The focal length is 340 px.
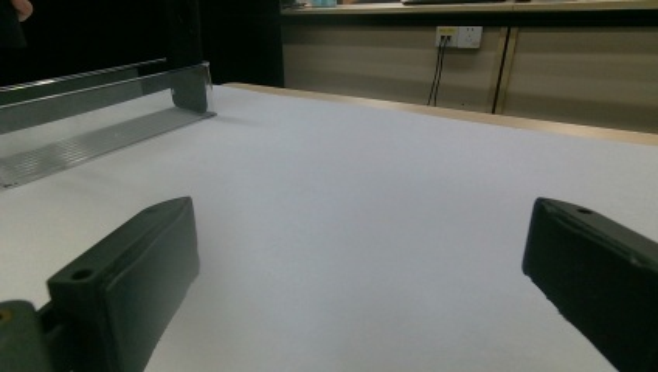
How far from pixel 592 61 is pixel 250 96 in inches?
50.74

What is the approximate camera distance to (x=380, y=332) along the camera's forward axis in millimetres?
170

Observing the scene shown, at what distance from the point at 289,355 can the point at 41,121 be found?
13.06 inches

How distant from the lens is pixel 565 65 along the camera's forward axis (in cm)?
124.4

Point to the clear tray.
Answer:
(93, 117)

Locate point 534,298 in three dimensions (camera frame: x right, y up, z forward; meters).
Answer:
(0.113, -0.061, 0.183)

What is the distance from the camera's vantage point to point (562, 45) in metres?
1.219

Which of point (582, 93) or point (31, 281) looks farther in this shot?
point (582, 93)

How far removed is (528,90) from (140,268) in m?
1.579

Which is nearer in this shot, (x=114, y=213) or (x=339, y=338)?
(x=339, y=338)

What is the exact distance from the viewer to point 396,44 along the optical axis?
146.6 centimetres

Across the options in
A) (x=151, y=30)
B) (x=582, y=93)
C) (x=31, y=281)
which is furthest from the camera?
(x=582, y=93)

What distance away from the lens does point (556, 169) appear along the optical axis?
30.1 centimetres

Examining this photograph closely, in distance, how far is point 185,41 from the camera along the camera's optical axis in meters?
0.454

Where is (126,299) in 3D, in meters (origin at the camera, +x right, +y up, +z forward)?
(-0.036, -0.020, 0.060)

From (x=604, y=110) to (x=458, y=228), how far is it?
4.671 ft

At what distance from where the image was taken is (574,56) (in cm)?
121.8

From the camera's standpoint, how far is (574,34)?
3.902 feet
